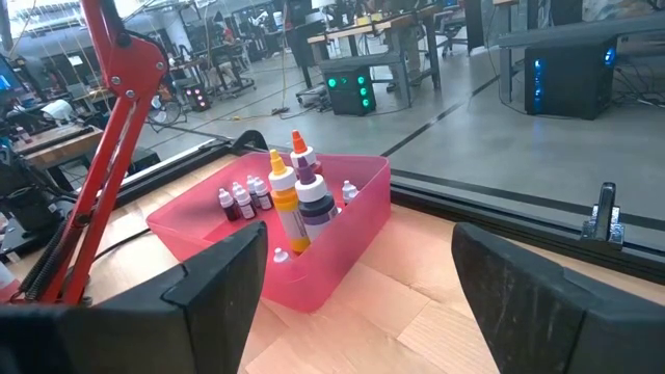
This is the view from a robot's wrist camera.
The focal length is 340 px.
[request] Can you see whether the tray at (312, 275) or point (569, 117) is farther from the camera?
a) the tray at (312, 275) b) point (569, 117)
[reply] b
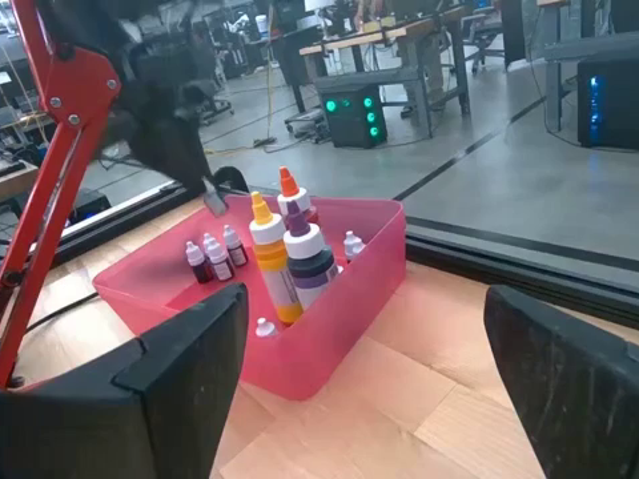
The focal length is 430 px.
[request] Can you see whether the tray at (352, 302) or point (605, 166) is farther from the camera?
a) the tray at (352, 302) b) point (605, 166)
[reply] b
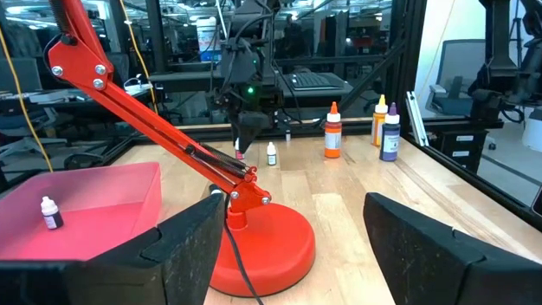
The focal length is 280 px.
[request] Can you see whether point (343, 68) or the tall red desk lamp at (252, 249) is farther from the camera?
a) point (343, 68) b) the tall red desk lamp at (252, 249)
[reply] a
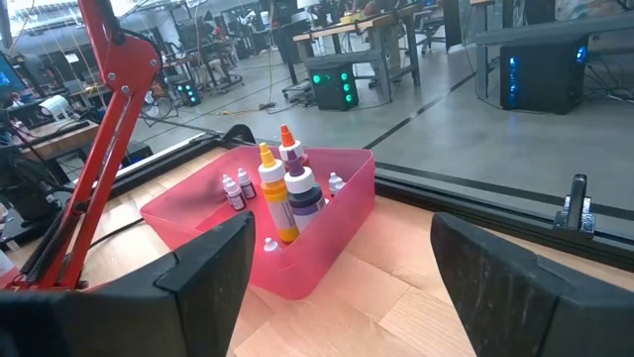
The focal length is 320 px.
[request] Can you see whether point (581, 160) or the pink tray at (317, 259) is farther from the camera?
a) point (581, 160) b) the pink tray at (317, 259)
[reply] a
